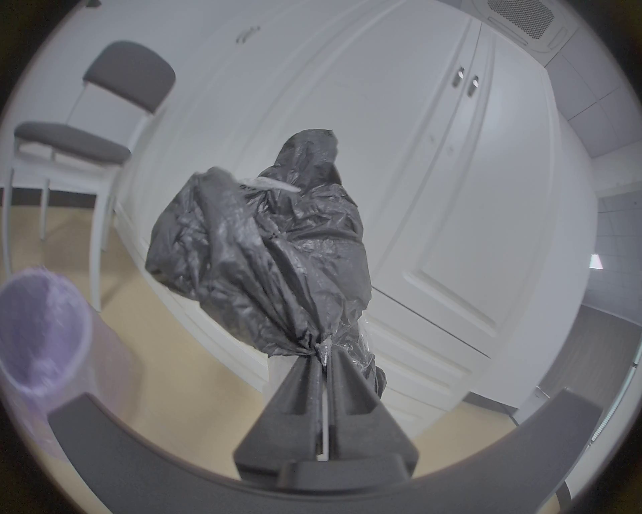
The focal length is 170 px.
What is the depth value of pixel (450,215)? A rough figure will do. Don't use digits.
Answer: twenty-nine centimetres
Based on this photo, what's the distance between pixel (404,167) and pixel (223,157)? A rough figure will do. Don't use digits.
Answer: forty-four centimetres
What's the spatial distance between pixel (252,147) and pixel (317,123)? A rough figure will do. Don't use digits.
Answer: seventeen centimetres
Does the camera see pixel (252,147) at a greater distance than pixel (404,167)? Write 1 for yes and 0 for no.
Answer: 1
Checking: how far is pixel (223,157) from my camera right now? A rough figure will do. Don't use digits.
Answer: thirty-eight centimetres
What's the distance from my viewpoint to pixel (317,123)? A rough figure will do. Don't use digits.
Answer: thirty-three centimetres
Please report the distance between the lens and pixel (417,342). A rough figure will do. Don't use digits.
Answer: thirty-one centimetres
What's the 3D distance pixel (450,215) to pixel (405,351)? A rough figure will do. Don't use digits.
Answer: thirty centimetres
